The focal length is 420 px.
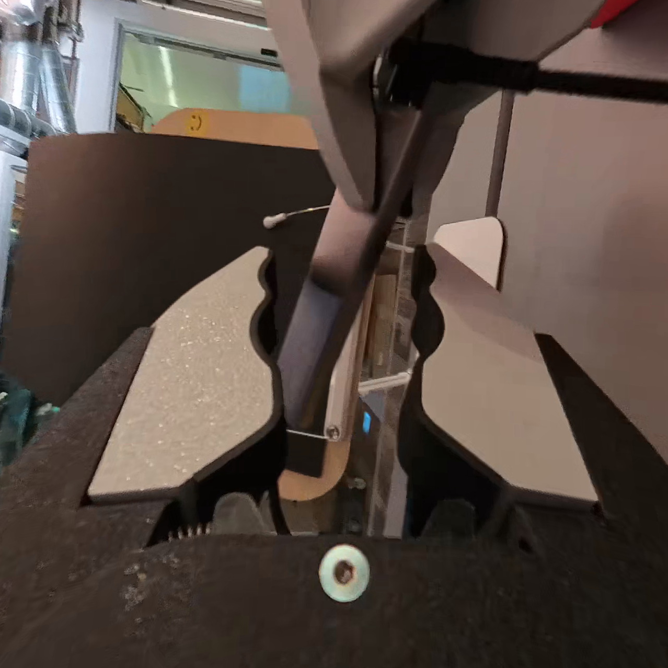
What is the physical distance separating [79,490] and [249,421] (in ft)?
0.08

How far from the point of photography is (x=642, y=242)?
0.24m

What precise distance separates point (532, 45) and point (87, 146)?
1.550 feet

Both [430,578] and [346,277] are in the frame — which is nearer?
[430,578]

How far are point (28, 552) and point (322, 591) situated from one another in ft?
0.13

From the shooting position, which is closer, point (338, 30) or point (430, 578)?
point (430, 578)

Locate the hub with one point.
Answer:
(326, 324)

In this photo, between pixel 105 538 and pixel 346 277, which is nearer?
pixel 105 538

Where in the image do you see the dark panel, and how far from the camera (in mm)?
(153,238), 408 mm

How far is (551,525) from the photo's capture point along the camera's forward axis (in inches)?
2.41

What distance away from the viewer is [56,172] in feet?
1.52

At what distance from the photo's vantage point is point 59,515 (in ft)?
0.21

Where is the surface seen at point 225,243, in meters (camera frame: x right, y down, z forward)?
(-0.099, -0.087, 0.385)

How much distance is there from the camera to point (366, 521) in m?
3.28

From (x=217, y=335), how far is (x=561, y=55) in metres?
0.38

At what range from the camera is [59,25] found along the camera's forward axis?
3166mm

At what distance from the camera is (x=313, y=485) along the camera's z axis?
15.71 inches

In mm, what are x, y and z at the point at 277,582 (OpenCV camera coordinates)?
(-6, 28, 53)

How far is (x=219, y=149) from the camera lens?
373 millimetres
